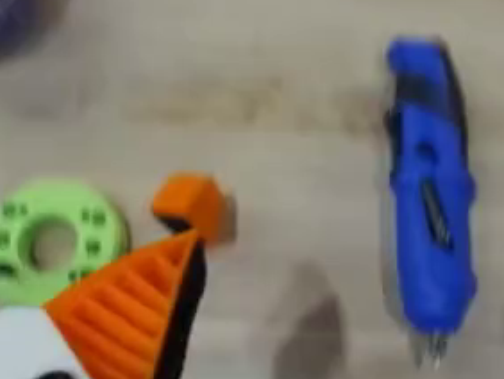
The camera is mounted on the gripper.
What is the longest dimension of the blue screwdriver at [433, 183]?
Approximately 20.6 centimeters.

how wide the blue screwdriver at [433, 183] is?
About 4.9 centimeters, judging by the image.

The blue screwdriver at [433, 183] is how far from the camera?
About 40.5 centimeters.

